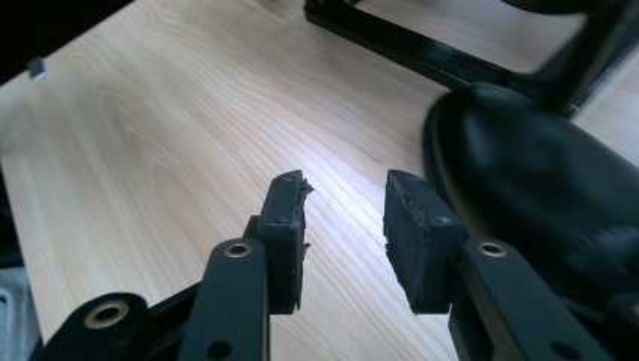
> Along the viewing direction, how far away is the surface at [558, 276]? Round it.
It's roughly 0.12m from the lens.
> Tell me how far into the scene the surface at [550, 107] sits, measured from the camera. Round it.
I'd estimate 0.21m.
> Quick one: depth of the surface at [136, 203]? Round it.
About 0.27m from the camera.
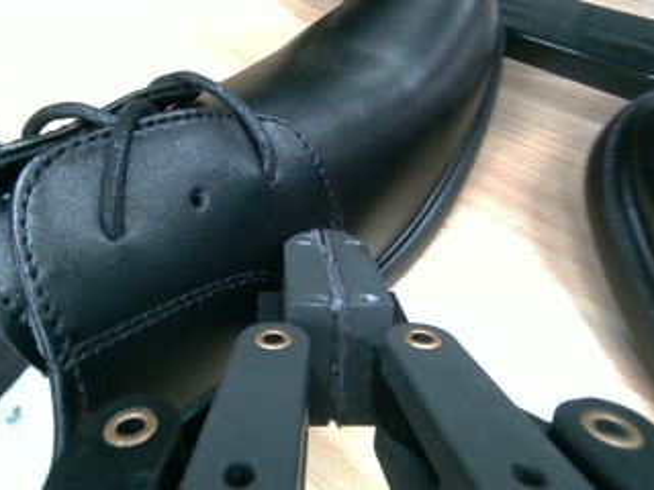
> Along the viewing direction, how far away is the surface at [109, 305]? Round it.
It's roughly 0.08m from the lens.
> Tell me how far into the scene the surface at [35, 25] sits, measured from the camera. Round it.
I'd estimate 0.28m.
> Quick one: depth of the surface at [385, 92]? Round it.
About 0.13m from the camera.
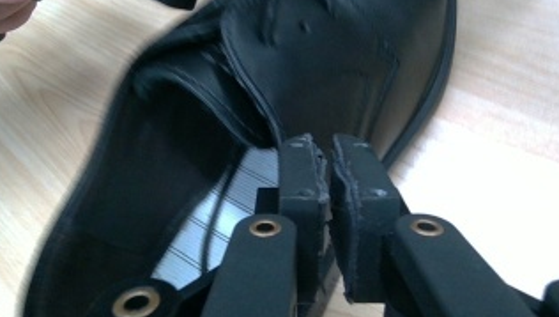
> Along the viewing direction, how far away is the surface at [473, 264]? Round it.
It's roughly 0.06m from the lens.
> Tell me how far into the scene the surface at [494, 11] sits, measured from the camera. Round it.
I'd estimate 0.20m.
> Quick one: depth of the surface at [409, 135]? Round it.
About 0.19m from the camera.
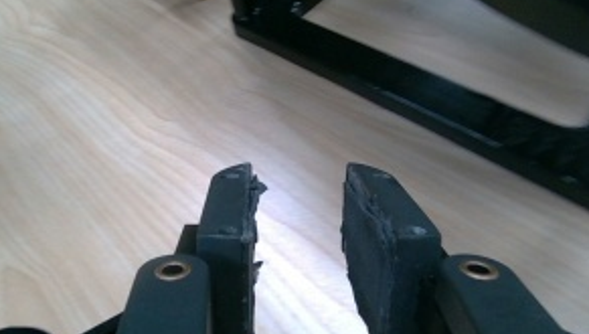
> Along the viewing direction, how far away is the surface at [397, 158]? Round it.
It's roughly 0.24m from the lens.
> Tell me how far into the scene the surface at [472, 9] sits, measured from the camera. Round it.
I'd estimate 0.30m.
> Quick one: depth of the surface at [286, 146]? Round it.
About 0.26m from the camera.
